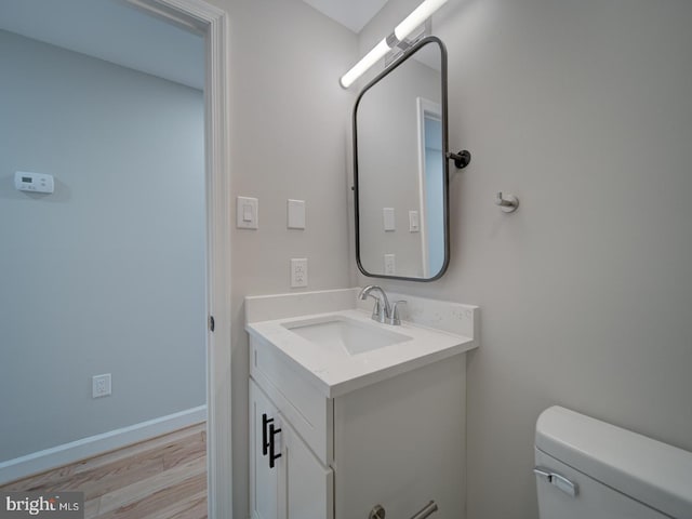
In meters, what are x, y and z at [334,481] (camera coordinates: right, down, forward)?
(-0.02, 0.48, 0.58)

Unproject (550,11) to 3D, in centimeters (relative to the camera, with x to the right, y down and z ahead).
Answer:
(52, -62, 68)

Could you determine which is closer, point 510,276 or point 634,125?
point 634,125

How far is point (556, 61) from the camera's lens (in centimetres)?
67

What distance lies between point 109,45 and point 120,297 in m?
1.40

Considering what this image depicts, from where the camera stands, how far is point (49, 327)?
1.45 m

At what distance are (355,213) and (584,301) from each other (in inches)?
34.3

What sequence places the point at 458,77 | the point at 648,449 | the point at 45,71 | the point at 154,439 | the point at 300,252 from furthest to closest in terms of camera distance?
the point at 154,439 → the point at 45,71 → the point at 300,252 → the point at 458,77 → the point at 648,449

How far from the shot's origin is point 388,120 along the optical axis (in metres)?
1.13

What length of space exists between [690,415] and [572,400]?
183mm

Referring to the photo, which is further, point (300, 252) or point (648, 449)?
point (300, 252)

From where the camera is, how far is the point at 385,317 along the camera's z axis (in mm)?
1050

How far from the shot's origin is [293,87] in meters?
1.16

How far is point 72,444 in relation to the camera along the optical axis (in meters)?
1.50

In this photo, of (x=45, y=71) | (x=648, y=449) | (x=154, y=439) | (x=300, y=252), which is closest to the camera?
(x=648, y=449)

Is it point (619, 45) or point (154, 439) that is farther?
point (154, 439)

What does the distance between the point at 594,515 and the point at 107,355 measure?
2170mm

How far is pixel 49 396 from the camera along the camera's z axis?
4.77ft

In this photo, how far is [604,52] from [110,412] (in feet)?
8.56

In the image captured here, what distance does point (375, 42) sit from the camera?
4.08 ft

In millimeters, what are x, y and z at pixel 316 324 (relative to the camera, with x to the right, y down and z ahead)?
(-126, 277, 1143)

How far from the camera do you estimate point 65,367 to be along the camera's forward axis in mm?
1488

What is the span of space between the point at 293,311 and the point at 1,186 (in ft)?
5.30
